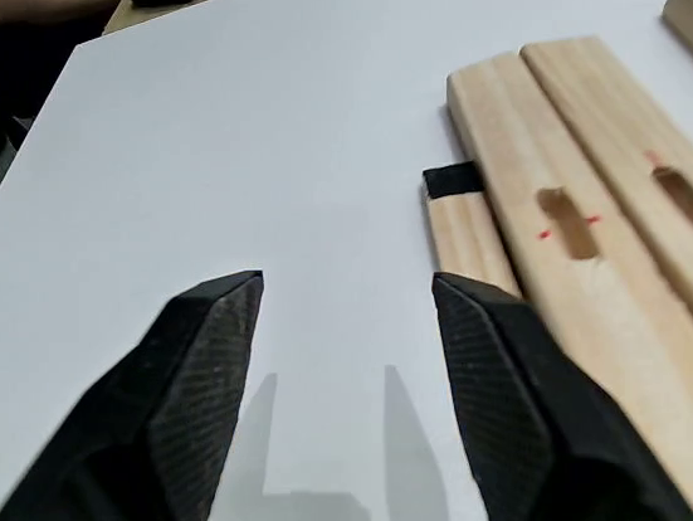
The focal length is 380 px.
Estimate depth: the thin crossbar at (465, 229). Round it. Approximately 0.16 meters
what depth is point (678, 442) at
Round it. Approximately 0.10 meters
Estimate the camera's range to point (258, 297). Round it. Approximately 0.10 meters
